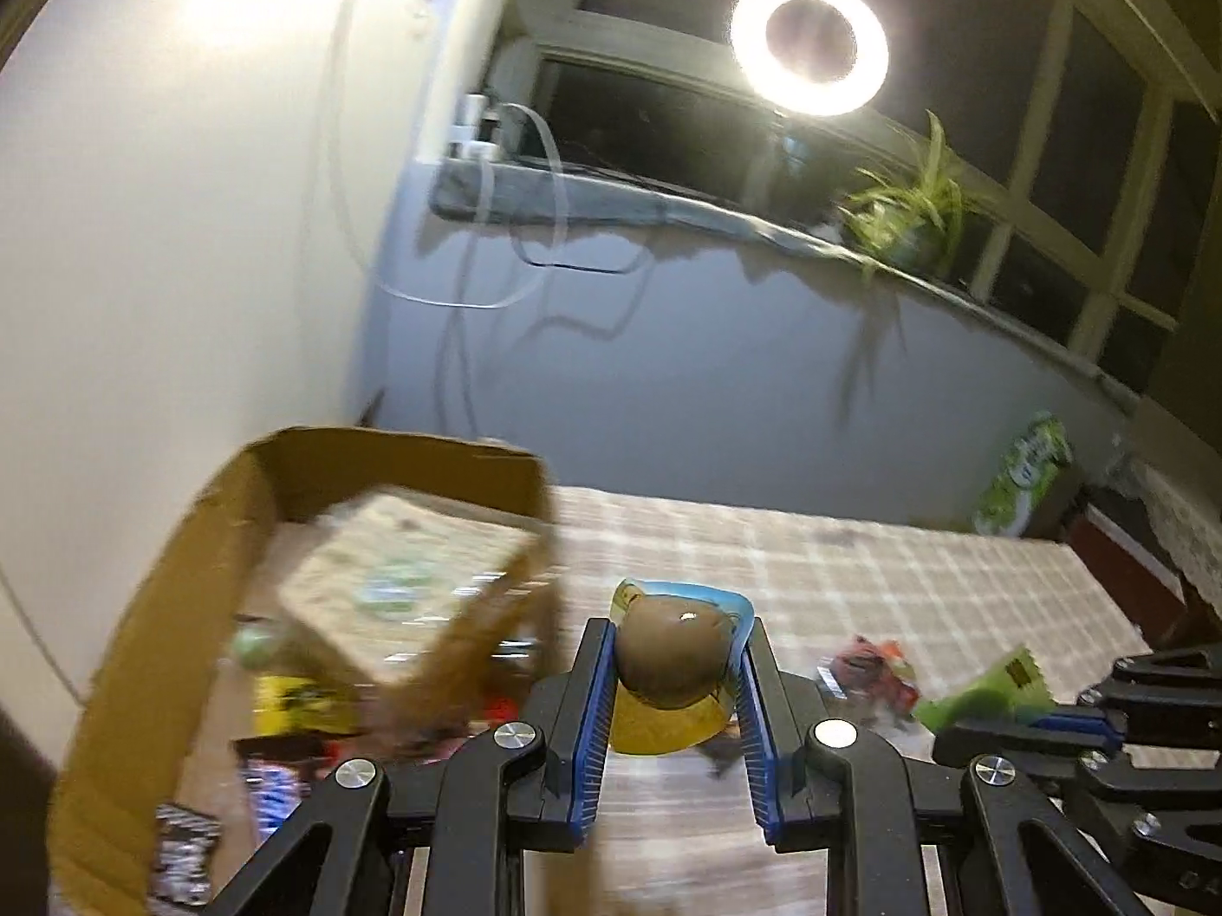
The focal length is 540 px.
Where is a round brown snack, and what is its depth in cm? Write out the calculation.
Pixel: (672, 641)
Edges: (614, 641), (727, 664)
Size in pixels = √((727 - 614)² + (664 - 641)²) = 115 px
Real size ≈ 2.4 cm
Distance = focal length · real size / size in pixels = 540 · 2.4 / 115 = 11.3 cm
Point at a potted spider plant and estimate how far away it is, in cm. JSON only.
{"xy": [903, 219], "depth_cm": 64.7}
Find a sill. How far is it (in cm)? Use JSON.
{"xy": [523, 199], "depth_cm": 56.1}
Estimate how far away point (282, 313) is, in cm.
32.2
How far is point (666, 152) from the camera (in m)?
1.191
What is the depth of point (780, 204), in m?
1.309
